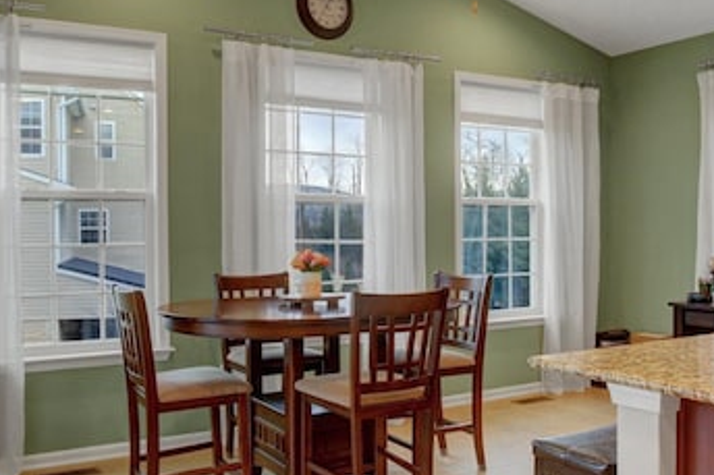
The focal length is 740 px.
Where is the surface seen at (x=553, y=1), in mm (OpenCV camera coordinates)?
(1389, -1686, 5386)

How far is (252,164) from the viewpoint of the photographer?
429cm

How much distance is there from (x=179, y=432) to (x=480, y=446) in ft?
5.49

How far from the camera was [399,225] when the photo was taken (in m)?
4.84

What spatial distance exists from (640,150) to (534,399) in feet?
6.94

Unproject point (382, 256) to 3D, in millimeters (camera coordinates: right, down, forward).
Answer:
(162, 123, 4820)

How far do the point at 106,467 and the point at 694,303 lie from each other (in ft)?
12.6

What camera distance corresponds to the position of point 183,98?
165 inches

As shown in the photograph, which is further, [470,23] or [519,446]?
[470,23]

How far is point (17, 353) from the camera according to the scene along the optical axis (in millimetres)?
3636

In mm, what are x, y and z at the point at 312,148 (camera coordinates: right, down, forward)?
(-288, -564, 4676)

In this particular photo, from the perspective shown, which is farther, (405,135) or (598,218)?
(598,218)

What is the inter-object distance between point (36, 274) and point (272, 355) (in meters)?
1.37

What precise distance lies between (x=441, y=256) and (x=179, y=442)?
7.09ft

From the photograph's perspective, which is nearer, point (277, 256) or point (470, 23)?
point (277, 256)

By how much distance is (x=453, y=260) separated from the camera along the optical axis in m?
5.22

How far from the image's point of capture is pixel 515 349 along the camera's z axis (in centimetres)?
557

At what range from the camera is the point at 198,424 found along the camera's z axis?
4207 mm

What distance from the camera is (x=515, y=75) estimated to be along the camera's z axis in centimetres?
555

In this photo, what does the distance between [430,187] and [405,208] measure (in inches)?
14.8

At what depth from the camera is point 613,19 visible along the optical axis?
5500 mm
